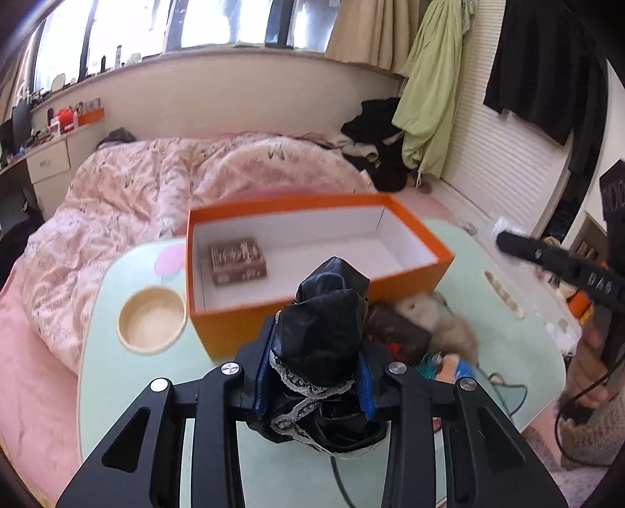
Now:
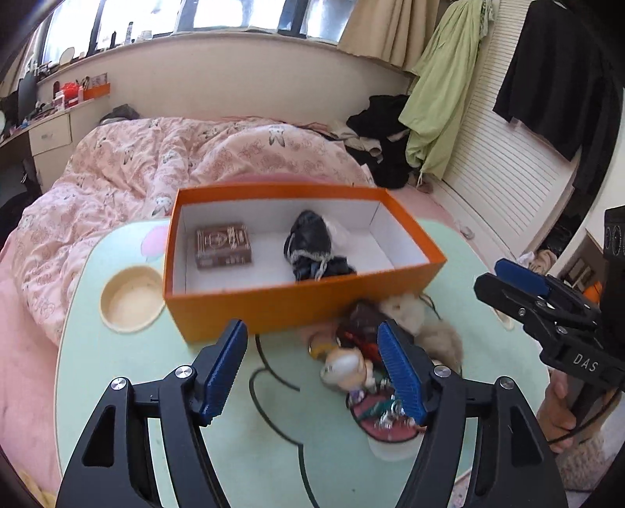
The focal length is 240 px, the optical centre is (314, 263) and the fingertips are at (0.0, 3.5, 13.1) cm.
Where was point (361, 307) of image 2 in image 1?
[378, 309]
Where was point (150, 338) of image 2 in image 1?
[172, 357]
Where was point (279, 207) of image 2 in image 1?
[288, 220]
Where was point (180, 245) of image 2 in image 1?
[196, 263]
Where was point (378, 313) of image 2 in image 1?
[394, 314]
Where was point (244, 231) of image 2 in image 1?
[257, 246]
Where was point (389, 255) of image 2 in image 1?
[398, 258]
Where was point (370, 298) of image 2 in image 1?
[385, 300]
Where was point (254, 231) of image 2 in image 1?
[266, 245]
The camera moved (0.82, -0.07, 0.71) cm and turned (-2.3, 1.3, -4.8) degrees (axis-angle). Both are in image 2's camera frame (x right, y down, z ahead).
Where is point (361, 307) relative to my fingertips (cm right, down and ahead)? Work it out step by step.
Same point in image 1: (378, 309)
Lens distortion: small
With the camera's turn undone = (378, 309) rotated by (2.3, -1.3, 4.8) degrees = (368, 304)
Parallax in x = 368 - 361 = 7 px, too small to triangulate
Depth ~ 18.8 cm
Right of the camera ~ 3.9 cm
Down from the camera ~ 3.6 cm
From the fingertips = (right, down, depth) - fingertips = (3.9, 3.6, 18.8) - (0.0, 3.5, 13.1) = (3.9, 0.1, 5.7) cm
Between the fingers? no
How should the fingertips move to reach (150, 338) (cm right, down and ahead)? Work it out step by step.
Same point in image 1: (172, 357)
Lens distortion: too large to triangulate
Depth ~ 16.3 cm
Right of the camera ~ -14.0 cm
Down from the camera ~ 6.4 cm
From the fingertips = (right, down, depth) - fingertips = (-14.0, 6.4, 16.3) - (0.0, 3.5, 13.1) = (-14.0, 2.9, 3.2) cm
Between the fingers? no
